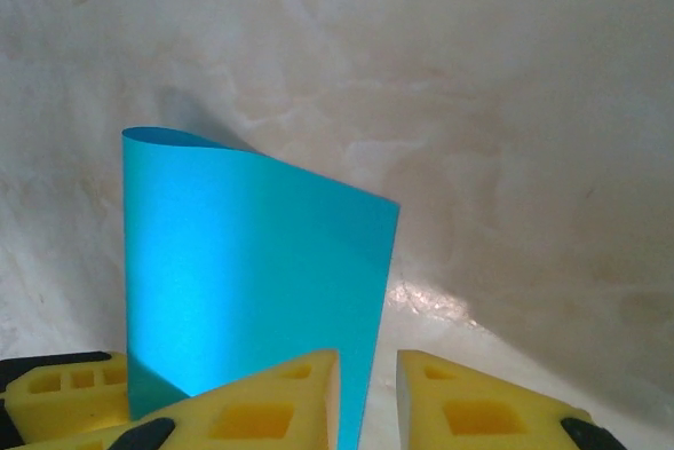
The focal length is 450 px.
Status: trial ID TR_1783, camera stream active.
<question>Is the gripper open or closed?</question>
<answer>The gripper is partly open, with a gap between the tips of its fingers.</answer>
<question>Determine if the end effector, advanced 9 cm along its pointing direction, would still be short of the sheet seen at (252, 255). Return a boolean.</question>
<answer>False</answer>
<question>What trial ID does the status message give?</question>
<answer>The trial ID is TR_1783.</answer>
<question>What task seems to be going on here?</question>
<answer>The gripper seems to be handling or folding a piece of blue paper.</answer>
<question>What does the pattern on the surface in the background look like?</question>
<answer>It has a mottled, marble-like pattern in pale beige and grey.</answer>
